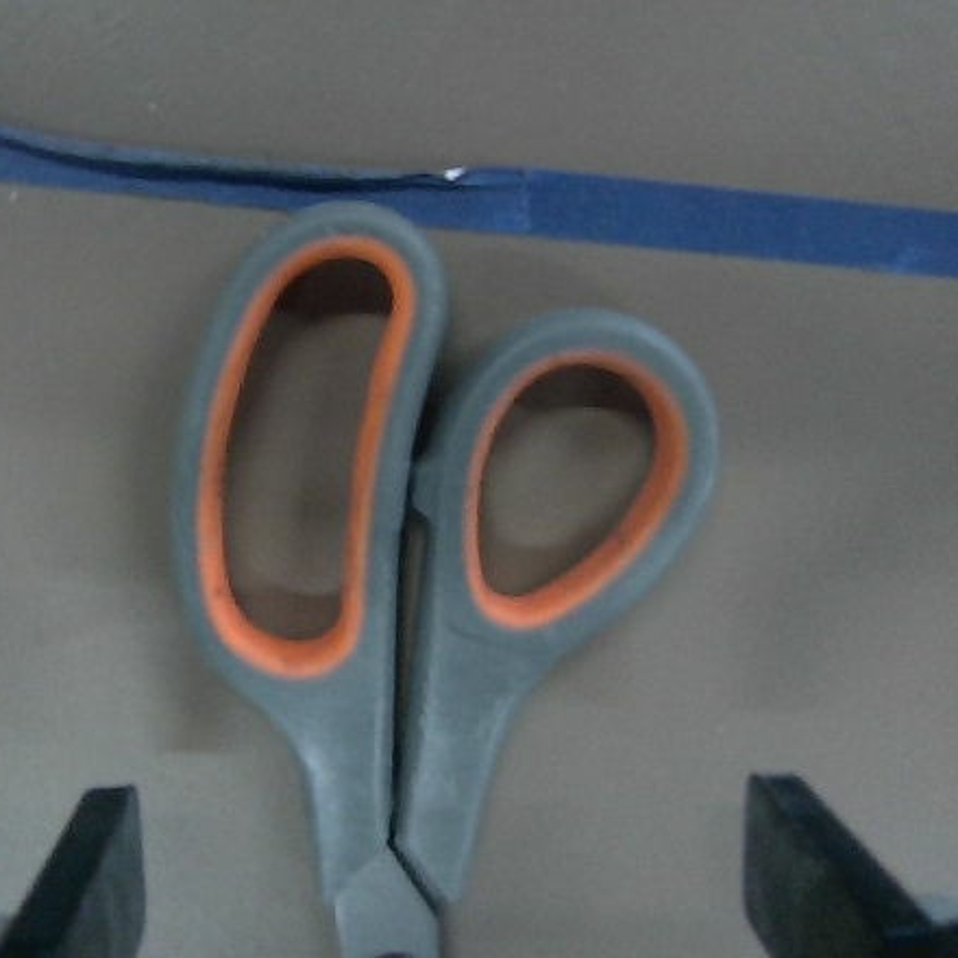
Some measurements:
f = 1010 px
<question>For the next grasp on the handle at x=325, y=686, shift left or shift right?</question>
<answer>I'd say left.</answer>
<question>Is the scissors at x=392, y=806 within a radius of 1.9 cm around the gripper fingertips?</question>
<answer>yes</answer>
